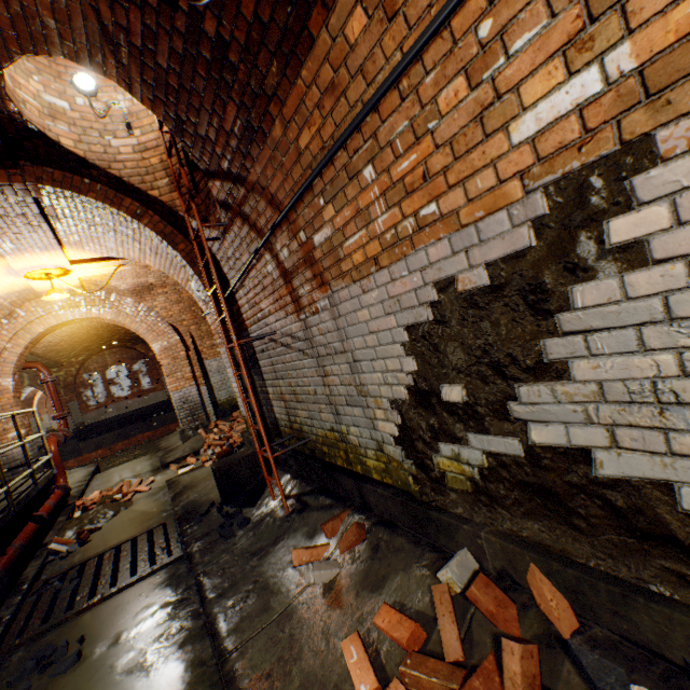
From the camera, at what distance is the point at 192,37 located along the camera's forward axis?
2.22 m

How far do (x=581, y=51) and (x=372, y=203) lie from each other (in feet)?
3.60

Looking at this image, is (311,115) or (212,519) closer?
(311,115)

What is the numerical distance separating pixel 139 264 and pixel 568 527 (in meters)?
8.92

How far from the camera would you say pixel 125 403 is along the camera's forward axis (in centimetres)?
2172

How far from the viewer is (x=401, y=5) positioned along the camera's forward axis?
143 centimetres

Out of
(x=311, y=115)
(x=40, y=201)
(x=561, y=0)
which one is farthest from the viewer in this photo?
(x=40, y=201)

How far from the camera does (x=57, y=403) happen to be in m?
9.05

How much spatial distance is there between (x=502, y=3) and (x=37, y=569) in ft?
22.9

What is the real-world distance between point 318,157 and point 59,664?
4.40 m

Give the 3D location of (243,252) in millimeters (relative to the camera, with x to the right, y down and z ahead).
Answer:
(-1119, -1012, 3789)

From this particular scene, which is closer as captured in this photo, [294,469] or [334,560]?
[334,560]

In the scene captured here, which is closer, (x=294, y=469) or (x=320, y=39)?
(x=320, y=39)

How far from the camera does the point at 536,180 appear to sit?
126 centimetres

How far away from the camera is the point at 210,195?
388cm

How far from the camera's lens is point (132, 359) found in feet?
72.7

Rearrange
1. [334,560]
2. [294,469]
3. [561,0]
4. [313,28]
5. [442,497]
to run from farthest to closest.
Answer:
[294,469] > [334,560] > [442,497] > [313,28] > [561,0]

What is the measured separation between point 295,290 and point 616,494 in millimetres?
2569

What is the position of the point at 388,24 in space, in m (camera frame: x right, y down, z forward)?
(0.19, -1.40, 1.50)

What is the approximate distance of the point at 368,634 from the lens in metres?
2.04

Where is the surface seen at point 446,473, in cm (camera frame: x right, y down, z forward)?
(62, 79, 211)

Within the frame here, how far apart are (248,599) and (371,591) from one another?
3.73 ft

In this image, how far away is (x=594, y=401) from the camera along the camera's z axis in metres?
1.33
